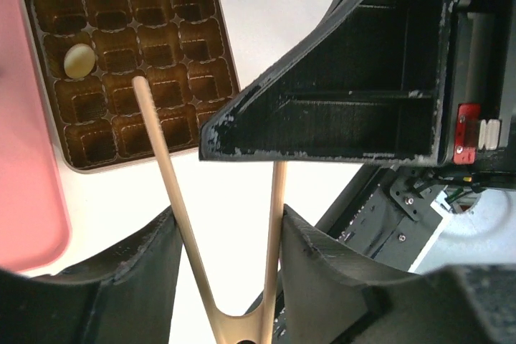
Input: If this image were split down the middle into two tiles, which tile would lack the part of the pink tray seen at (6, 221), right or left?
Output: right
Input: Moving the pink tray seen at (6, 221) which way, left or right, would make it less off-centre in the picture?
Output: right
